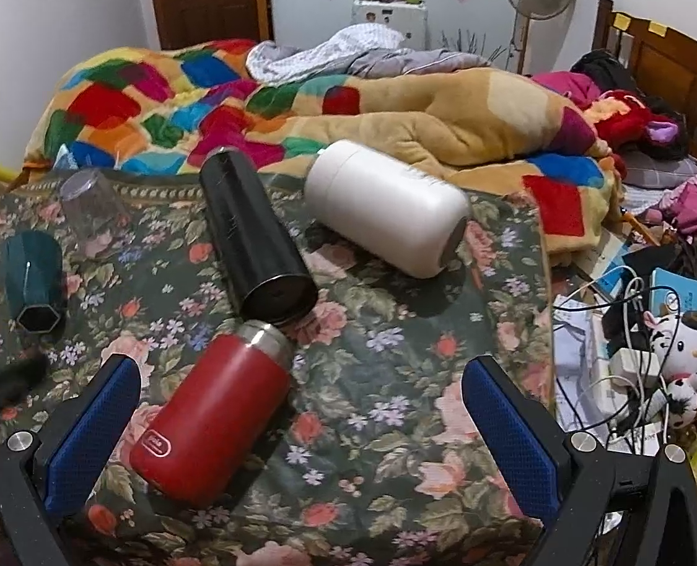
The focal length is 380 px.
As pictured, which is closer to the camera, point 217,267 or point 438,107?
point 217,267

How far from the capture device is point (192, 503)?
173mm

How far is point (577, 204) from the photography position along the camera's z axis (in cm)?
55.0

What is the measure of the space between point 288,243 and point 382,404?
135mm

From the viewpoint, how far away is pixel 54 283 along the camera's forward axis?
0.27 m

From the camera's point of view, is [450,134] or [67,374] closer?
[67,374]

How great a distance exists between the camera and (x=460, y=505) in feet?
0.69

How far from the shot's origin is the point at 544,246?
423 mm

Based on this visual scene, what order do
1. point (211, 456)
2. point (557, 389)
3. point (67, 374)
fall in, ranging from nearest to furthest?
point (211, 456) < point (67, 374) < point (557, 389)

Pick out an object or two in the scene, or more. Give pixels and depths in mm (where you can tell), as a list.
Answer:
- patchwork quilt (248, 109)
- floral cloth (372, 437): 244 mm
- white cup (386, 204): 291 mm
- black tumbler (256, 246): 273 mm
- clear glass (94, 210)
- teal hexagonal cup (35, 281): 255 mm

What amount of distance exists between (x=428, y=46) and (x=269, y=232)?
6.101ft

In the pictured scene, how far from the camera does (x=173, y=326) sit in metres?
0.29

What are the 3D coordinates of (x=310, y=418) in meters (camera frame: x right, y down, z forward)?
(-0.024, 0.093, 0.251)

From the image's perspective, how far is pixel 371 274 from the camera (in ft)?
1.10

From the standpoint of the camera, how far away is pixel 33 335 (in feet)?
0.90

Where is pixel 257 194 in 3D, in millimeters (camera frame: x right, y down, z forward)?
(-77, -76, 315)

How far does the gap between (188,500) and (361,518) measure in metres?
0.10

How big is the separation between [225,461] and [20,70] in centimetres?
183.9
